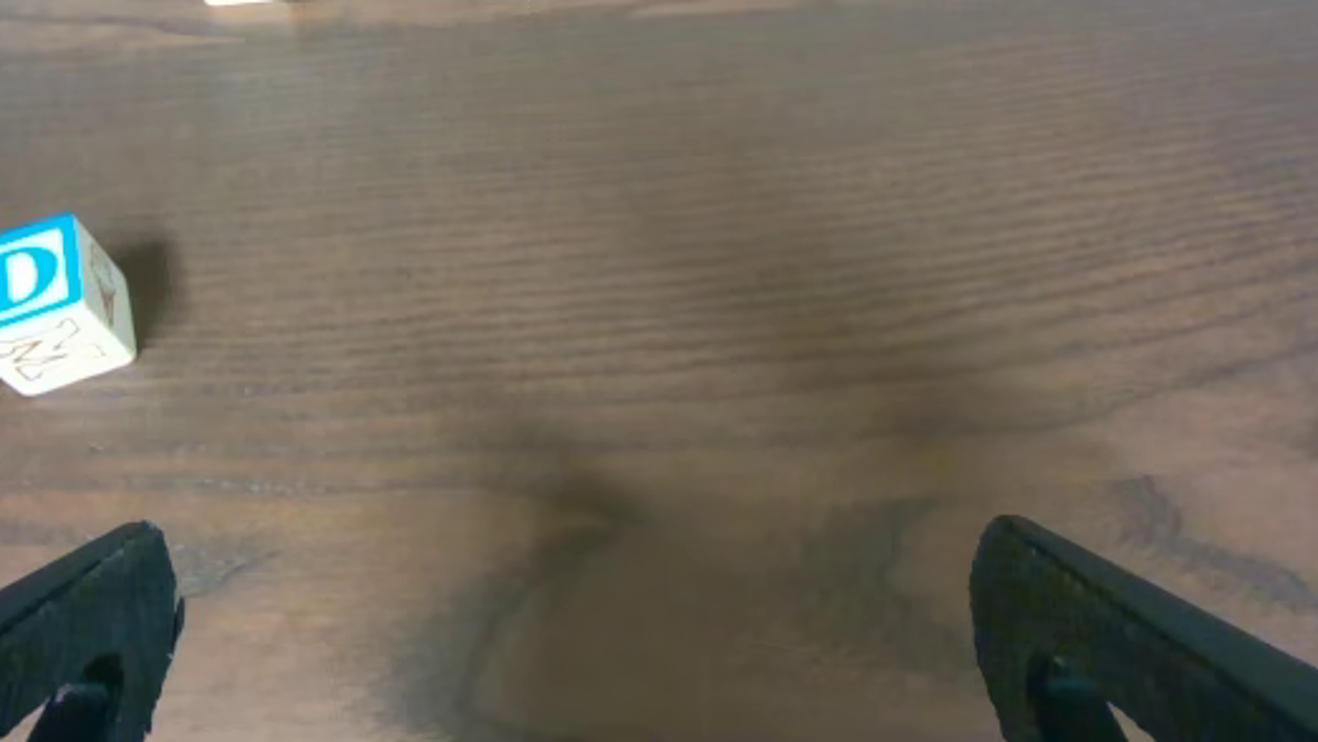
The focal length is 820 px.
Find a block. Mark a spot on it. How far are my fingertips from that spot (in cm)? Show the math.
Where the fingertips would meet: pixel (559, 585), depth ≈ 9.5 cm
Block: pixel (39, 283), depth ≈ 19.6 cm
Ahead = object depth - fingertip depth = 19.6 - 9.5 = 10.1 cm
Right of the fingertips ≈ -12.5 cm
Down from the fingertips ≈ -3.5 cm
Total distance = sqrt(ahead^2 + right^2 + down^2) = sqrt(10.1^2 + (-12.5)^2 + (-3.5)^2) = 16.4 cm
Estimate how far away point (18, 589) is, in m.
0.076
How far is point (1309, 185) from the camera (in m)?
0.248
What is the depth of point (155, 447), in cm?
20.4
